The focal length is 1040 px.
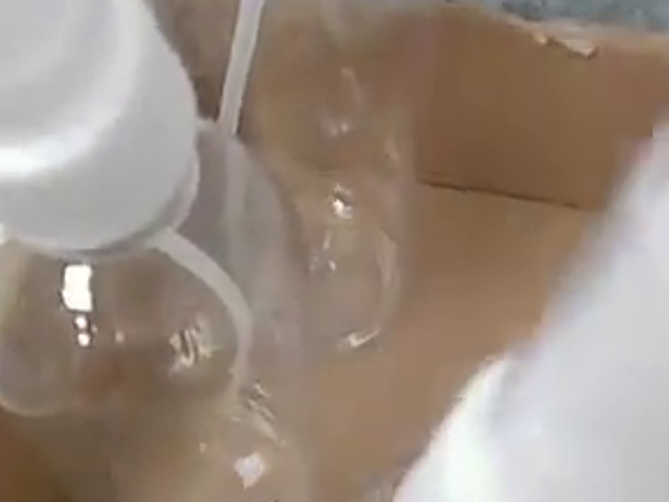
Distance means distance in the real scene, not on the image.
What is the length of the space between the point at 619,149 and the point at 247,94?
0.087 metres

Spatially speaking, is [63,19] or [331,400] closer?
[63,19]

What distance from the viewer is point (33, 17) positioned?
0.082m

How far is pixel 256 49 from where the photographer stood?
165mm

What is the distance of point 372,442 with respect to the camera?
217 mm

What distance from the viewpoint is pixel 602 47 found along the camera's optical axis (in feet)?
0.645

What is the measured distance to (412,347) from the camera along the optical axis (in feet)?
0.741

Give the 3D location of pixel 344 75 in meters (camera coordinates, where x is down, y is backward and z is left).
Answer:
(-0.028, -0.174, -0.002)

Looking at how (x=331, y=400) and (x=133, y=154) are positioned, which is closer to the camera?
(x=133, y=154)

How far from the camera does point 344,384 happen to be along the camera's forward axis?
0.223 metres

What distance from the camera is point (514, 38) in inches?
7.92

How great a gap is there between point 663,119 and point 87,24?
14.6 centimetres

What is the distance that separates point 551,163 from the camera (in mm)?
228

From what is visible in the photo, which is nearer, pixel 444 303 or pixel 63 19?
pixel 63 19

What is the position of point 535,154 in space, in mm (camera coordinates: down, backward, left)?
(-21, -226, -43)

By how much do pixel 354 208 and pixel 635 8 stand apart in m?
0.118

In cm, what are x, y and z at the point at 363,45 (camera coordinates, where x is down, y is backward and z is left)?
(-3.2, -16.9, -0.5)

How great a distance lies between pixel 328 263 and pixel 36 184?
0.393 ft

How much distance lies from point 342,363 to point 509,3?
11.4 centimetres

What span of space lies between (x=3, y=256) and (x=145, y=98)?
0.032 meters

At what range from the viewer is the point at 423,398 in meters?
0.221
